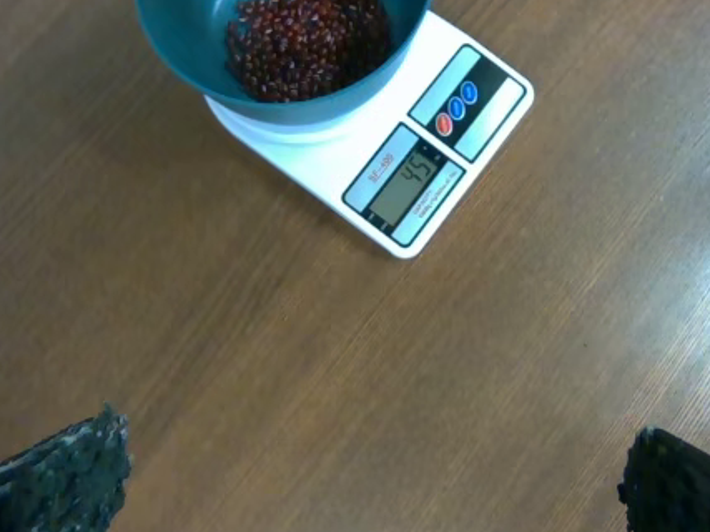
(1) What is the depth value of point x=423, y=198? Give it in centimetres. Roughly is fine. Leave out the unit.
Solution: 36
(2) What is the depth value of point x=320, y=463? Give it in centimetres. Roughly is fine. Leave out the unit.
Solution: 35
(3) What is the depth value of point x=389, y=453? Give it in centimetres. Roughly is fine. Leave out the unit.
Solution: 35
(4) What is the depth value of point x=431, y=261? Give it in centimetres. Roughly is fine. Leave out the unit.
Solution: 36
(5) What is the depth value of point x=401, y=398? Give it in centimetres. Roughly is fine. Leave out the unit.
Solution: 35
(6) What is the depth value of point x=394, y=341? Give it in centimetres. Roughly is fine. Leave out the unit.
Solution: 36
